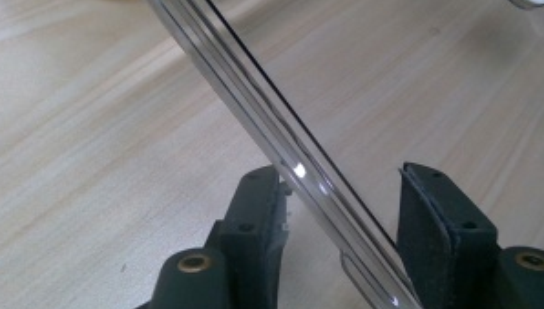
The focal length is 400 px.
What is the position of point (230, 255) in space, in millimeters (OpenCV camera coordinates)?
(-7, 19, 73)

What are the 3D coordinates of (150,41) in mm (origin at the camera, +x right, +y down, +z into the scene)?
(-51, -47, 173)

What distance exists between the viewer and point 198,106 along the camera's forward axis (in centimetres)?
16.0

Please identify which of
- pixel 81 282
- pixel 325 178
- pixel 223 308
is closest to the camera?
pixel 223 308

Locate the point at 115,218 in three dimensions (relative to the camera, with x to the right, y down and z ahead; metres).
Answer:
(-0.052, 0.021, 0.135)

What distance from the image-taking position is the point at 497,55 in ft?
0.64

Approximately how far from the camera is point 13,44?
164 mm

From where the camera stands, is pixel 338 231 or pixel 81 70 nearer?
pixel 338 231

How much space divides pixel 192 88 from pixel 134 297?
0.08m

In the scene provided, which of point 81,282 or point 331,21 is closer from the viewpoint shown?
point 81,282

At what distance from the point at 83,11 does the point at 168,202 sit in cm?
9.6

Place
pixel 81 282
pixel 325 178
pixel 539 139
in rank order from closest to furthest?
pixel 81 282, pixel 325 178, pixel 539 139

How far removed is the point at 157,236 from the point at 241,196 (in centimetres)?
5.8

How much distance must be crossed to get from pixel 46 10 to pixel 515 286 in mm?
193

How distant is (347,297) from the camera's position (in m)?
0.13

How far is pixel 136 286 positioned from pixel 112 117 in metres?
0.06

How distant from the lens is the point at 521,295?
5.7 centimetres

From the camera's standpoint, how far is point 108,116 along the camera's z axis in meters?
0.15

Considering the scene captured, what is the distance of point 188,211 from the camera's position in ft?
0.46

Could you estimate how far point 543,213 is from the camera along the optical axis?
0.15 m

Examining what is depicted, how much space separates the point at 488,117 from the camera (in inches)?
6.88

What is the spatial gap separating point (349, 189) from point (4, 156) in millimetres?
121
